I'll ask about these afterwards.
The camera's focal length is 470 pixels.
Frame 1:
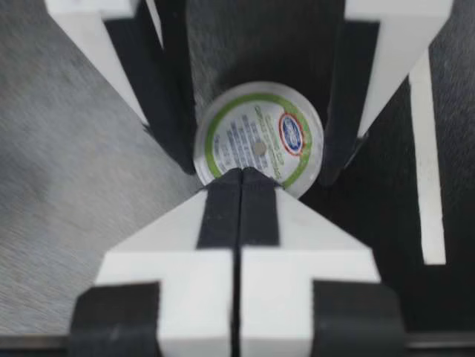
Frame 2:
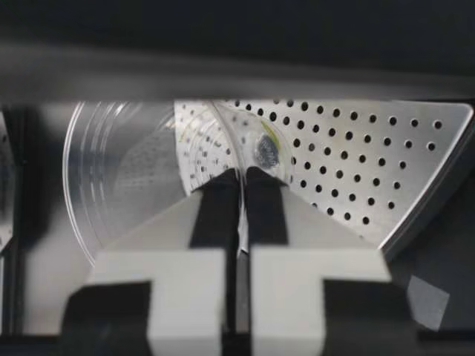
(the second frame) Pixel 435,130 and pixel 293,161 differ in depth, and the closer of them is pixel 435,130.
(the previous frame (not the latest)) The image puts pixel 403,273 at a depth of 19.4 centimetres.
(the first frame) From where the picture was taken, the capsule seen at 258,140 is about 15.7 centimetres away.
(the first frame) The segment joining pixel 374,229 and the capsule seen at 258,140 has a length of 7.5 centimetres.
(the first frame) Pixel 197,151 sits 16.2 centimetres from the camera.
